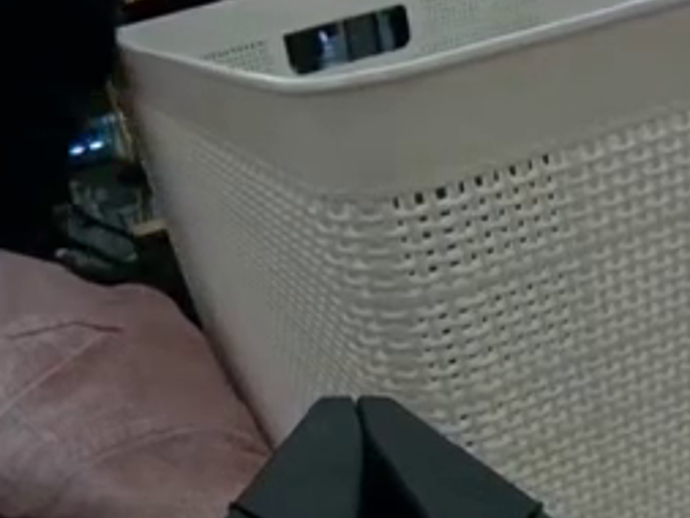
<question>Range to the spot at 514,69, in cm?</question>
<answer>Around 17.5 cm.</answer>
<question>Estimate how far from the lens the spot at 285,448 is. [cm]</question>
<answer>Approximately 8.8 cm.</answer>
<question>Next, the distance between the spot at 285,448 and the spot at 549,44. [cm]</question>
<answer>About 11.5 cm.</answer>
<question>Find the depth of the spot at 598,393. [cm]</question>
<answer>About 20.9 cm from the camera.</answer>
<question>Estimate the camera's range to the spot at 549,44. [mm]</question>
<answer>176 mm.</answer>
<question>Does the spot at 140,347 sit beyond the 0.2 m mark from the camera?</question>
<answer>Yep</answer>
